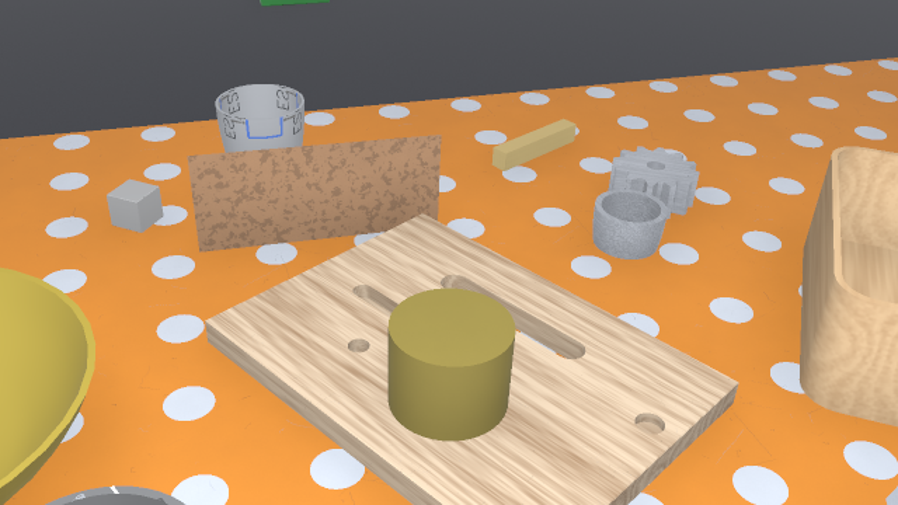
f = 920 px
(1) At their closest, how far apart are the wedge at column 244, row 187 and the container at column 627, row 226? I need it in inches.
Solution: 3.6
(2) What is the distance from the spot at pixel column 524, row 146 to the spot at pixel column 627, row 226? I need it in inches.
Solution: 4.9
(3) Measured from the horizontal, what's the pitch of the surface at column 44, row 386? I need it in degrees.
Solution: 42
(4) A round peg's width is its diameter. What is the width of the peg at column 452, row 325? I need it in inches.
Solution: 2.1
